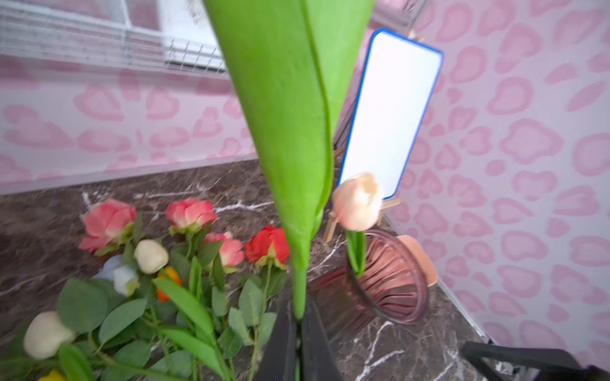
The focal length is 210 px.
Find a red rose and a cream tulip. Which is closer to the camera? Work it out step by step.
Red rose: at (272, 234), depth: about 38.4 cm
Cream tulip: at (359, 195), depth: about 14.8 cm
Comparison: 14.8 < 38.4
Closer: cream tulip
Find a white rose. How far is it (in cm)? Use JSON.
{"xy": [47, 332], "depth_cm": 22.8}
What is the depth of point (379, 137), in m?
0.411
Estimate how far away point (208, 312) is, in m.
0.314
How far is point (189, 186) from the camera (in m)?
0.454
